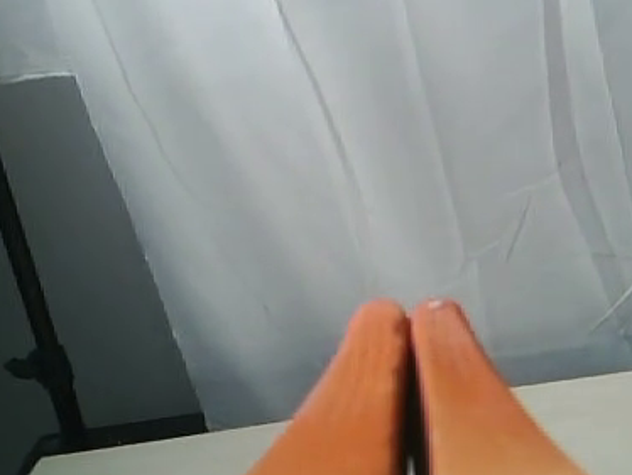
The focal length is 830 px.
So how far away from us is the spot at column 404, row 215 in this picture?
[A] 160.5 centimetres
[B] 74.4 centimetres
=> B
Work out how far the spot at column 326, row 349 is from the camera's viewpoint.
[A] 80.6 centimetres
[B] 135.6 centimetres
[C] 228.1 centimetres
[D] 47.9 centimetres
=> A
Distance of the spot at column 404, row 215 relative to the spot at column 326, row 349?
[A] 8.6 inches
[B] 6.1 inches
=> B
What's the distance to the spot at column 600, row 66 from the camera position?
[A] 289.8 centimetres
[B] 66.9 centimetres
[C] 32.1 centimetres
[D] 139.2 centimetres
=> B
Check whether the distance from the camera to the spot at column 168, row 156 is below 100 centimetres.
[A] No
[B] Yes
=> B
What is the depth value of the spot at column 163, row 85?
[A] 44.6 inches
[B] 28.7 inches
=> B
